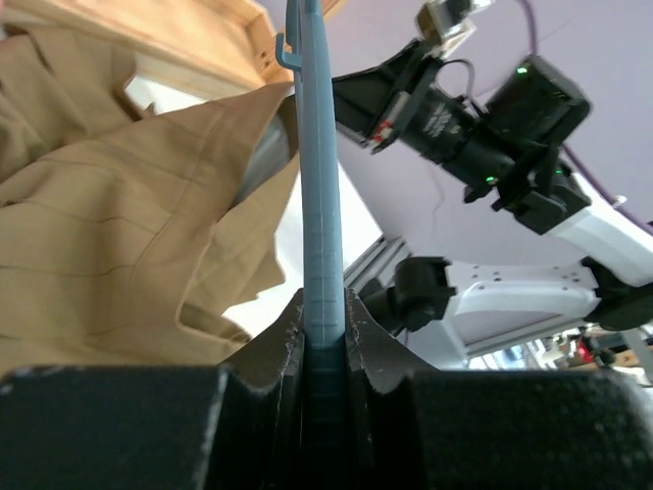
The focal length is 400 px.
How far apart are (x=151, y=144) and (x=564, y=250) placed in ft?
2.392

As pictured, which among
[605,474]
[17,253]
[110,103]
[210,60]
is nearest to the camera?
[605,474]

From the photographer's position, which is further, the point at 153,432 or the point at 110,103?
the point at 110,103

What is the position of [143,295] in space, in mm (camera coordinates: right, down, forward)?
(-130, 40, 287)

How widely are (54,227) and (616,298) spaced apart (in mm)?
565

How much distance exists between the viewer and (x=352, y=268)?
0.683m

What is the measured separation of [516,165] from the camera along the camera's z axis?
360mm

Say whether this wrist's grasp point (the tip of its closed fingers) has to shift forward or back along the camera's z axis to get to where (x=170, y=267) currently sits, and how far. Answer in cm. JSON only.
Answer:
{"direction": "forward", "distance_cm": 15.1}

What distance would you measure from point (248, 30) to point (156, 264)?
598 mm

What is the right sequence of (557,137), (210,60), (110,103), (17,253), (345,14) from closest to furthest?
1. (17,253)
2. (557,137)
3. (110,103)
4. (210,60)
5. (345,14)

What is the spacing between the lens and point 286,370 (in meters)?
0.076

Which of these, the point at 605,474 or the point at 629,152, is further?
the point at 629,152

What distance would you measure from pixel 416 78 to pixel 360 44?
0.530m

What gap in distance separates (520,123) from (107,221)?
0.344m

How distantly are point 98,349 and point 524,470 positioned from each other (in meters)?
0.313

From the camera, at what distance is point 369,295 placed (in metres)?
0.619

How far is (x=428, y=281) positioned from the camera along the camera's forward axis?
522 mm

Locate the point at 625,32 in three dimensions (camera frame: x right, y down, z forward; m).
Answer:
(0.448, -0.305, 0.585)

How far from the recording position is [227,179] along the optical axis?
0.355 meters

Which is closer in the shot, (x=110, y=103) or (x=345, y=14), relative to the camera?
(x=110, y=103)

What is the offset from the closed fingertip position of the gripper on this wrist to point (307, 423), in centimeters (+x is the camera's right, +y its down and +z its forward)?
(-0.2, 2.5, -5.7)

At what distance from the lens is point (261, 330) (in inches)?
18.11

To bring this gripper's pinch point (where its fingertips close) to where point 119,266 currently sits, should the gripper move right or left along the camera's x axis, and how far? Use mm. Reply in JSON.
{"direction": "left", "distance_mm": 150}

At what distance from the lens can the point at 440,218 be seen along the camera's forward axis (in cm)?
82.7

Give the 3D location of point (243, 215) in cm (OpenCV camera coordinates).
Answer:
(-7.2, -2.2, 35.8)

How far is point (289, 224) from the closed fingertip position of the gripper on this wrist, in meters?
0.446

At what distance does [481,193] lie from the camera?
14.82 inches
